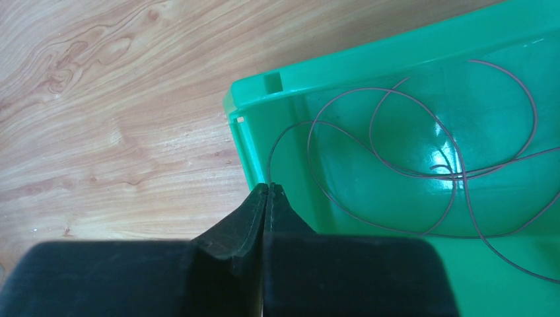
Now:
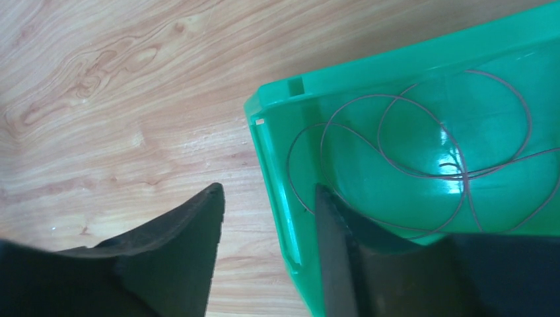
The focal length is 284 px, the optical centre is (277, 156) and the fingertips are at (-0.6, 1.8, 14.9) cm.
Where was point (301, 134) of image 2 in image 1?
[286, 132]
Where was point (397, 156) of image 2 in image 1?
[391, 154]
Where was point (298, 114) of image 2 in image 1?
[284, 110]
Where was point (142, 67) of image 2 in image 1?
[116, 59]
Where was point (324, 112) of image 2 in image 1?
[312, 108]
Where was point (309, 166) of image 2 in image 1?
[295, 166]
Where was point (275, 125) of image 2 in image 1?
[255, 124]
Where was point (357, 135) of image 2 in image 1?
[345, 132]
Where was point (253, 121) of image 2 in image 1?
[233, 119]
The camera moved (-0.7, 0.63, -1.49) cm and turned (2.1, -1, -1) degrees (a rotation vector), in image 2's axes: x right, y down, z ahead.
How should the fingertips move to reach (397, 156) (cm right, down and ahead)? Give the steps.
In image 1: (391, 154)
Lens distortion: small, but there's too little parallax to triangulate reliably
Estimated depth ≈ 17.8 cm
Right of the camera = (x - centre x) · depth / focal length = (397 - 277) · 17.8 / 284 = 7.5 cm
Down from the camera = (y - centre y) · depth / focal length = (156 - 156) · 17.8 / 284 = 0.0 cm
Offset = (right, down, depth) - fingertips = (7.5, 0.0, 17.8) - (-0.6, 1.8, 14.9) = (8.1, -1.8, 2.9) cm
Is that point where the fingertips would close? no
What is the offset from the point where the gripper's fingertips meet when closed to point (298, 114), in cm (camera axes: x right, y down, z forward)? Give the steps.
In image 1: (284, 110)
Lens distortion: small
With the camera's turn undone = (284, 110) rotated by (-2.1, 1, 1) degrees = (290, 121)
Disparity in x = 290 - 298 = -8 px, too small to triangulate
Estimated depth ≈ 19.0 cm
Right of the camera = (x - centre x) · depth / focal length = (298 - 277) · 19.0 / 284 = 1.4 cm
Down from the camera = (y - centre y) · depth / focal length = (114 - 156) · 19.0 / 284 = -2.8 cm
Offset = (right, down, depth) - fingertips = (1.4, -2.8, 19.0) - (-0.6, 1.8, 14.9) = (2.0, -4.6, 4.1) cm
Is that point where the fingertips would close? no
